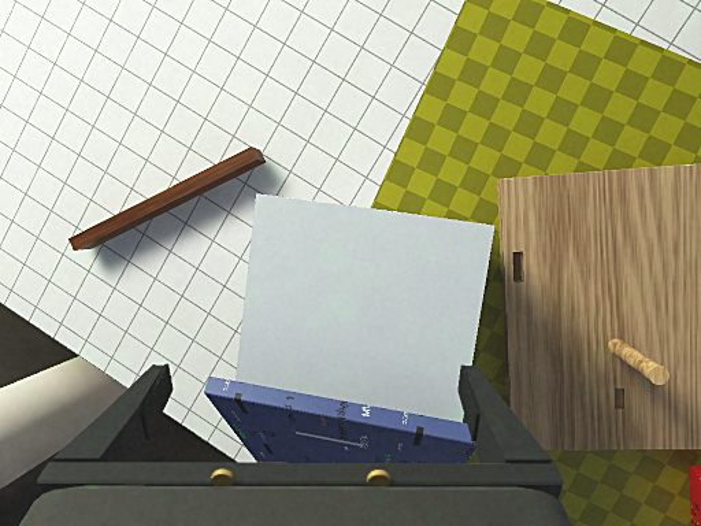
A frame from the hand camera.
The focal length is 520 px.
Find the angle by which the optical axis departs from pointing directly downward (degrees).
About 10°
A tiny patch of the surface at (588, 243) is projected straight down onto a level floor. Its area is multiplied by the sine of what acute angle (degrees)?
About 90°
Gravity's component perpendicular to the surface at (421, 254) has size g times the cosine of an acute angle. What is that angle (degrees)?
About 0°
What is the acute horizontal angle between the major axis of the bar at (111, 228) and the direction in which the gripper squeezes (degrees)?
About 25°
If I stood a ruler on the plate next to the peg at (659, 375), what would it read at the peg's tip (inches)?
About 3 in
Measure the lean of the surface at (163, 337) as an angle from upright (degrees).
About 90°
